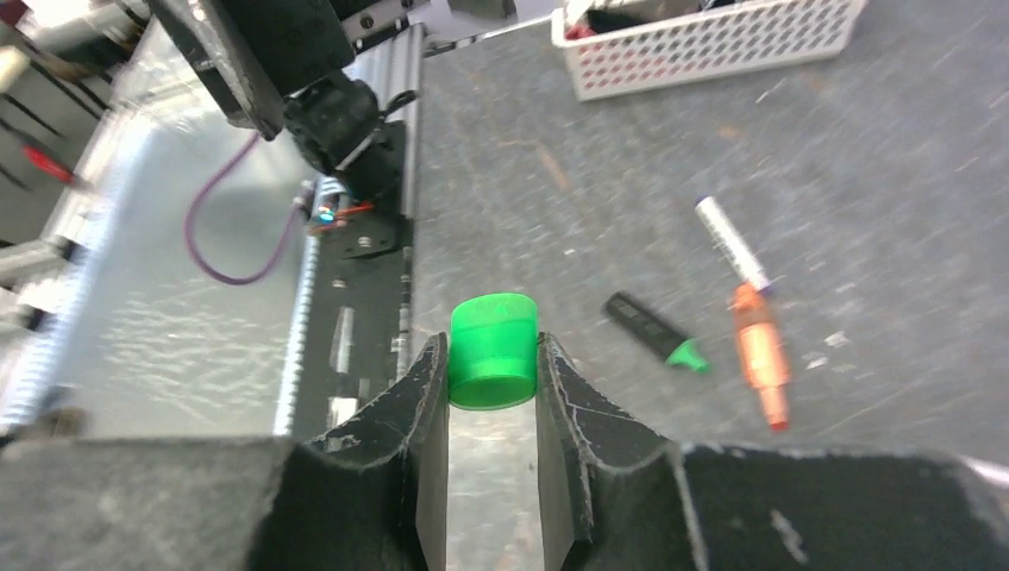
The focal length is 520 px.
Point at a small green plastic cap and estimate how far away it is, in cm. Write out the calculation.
Pixel: (495, 324)
Opposite edges: (493, 294), (493, 409)
Apparent span = 409 − 294 = 115 px
Real span ≈ 3.3 cm
Distance = focal length × real span / apparent span = 520 × 3.3 / 115 = 14.9 cm
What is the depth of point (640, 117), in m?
0.550
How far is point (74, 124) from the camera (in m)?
2.642
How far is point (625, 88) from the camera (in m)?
0.562
